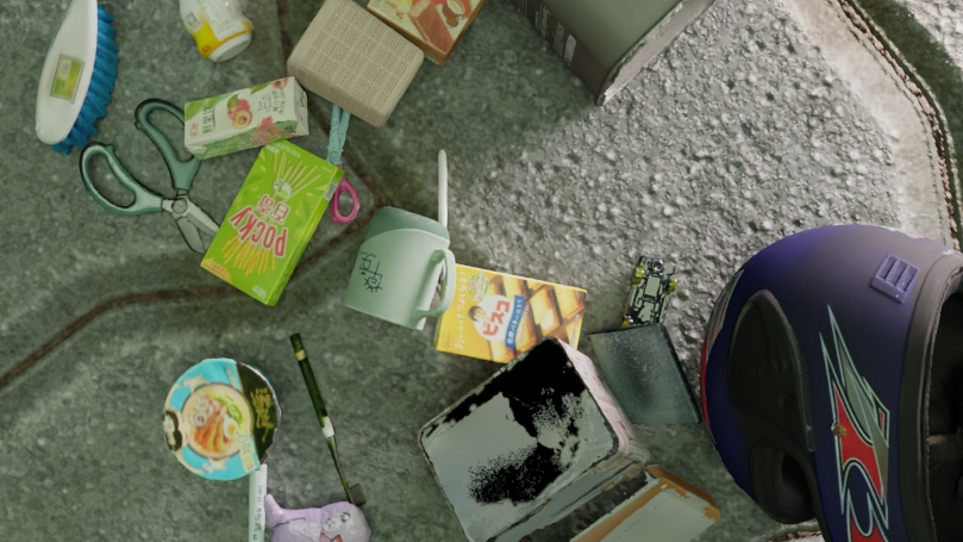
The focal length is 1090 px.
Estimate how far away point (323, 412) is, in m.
1.104
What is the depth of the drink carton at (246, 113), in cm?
110.5
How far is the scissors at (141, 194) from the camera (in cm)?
113.4
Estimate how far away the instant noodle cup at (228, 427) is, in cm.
106.4
